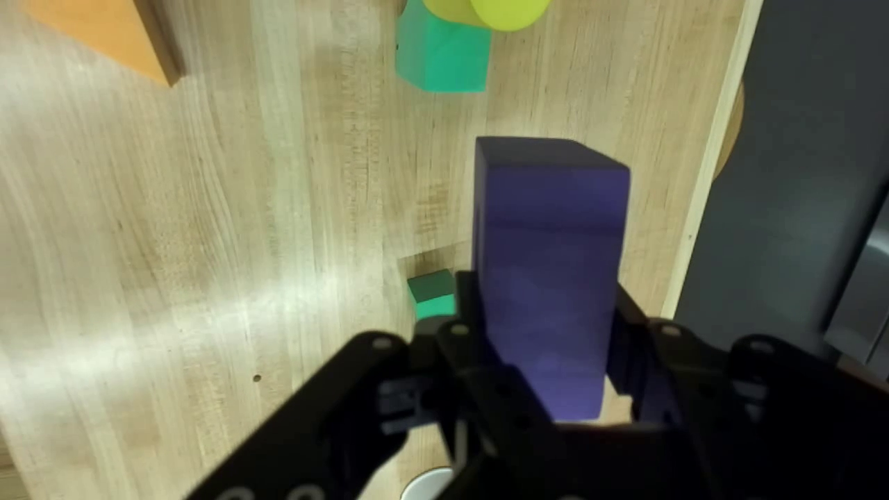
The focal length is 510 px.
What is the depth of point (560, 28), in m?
0.374
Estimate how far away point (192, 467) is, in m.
0.444
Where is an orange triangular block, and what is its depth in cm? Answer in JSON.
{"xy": [112, 25], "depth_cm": 26.4}
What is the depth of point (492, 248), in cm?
13.9
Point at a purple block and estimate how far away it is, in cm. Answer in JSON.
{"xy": [551, 186], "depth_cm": 13.5}
